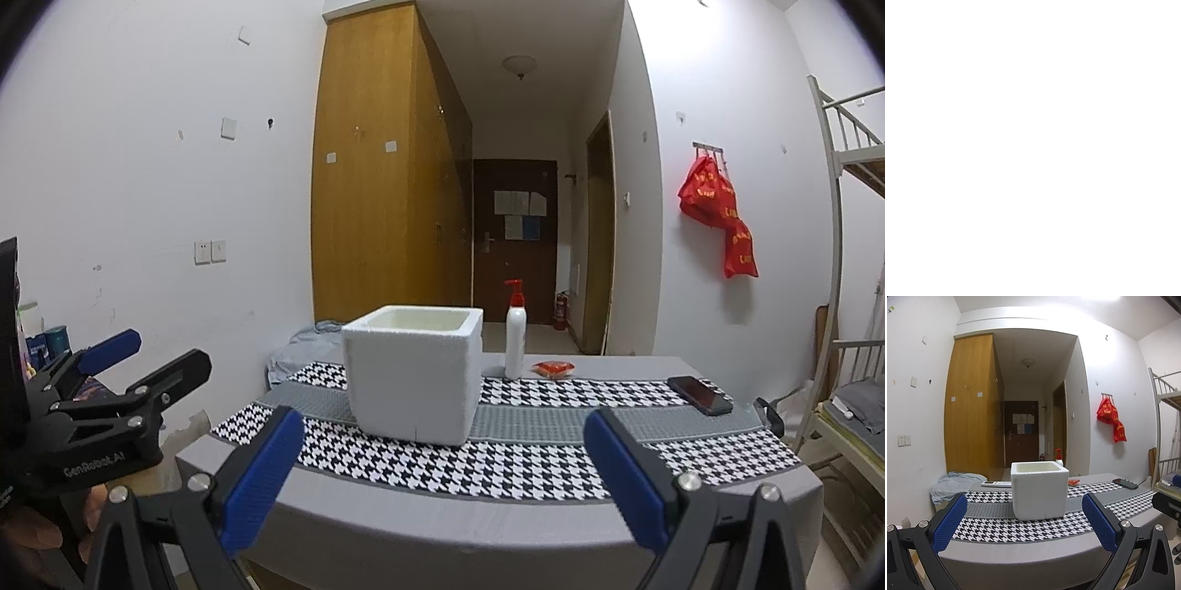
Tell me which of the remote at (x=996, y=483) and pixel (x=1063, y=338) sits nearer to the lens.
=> The remote at (x=996, y=483) is nearer.
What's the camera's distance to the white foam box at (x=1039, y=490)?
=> The white foam box at (x=1039, y=490) sits about 391 mm away.
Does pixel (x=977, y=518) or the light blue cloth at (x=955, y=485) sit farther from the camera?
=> The light blue cloth at (x=955, y=485) is further away.
